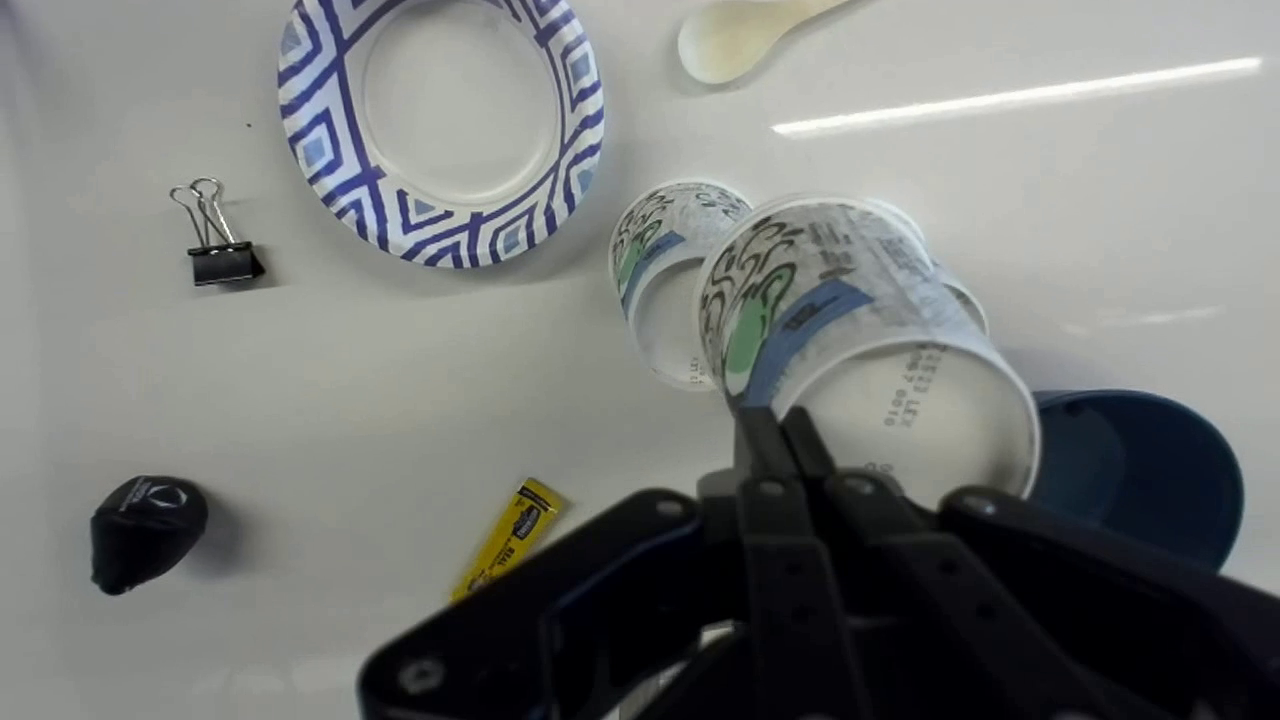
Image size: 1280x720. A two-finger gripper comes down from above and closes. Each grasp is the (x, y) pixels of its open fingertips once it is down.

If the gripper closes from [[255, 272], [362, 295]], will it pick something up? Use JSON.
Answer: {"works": false, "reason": "finger_hits_object"}

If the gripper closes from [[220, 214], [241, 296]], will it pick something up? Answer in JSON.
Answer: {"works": true}

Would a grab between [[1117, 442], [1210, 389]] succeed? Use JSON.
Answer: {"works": true}

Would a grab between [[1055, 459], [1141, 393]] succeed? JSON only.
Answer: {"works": false, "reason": "finger_hits_object"}

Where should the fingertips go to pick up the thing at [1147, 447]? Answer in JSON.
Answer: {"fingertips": [[1113, 444], [1221, 385]]}

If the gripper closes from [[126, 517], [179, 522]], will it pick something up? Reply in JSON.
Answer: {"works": false, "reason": "too_narrow"}

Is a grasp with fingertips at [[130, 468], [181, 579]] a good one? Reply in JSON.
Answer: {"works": true}

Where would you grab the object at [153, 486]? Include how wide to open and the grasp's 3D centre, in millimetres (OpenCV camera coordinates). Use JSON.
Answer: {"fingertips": [[95, 483], [202, 562]], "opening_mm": 76, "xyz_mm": [-299, 96, 443]}

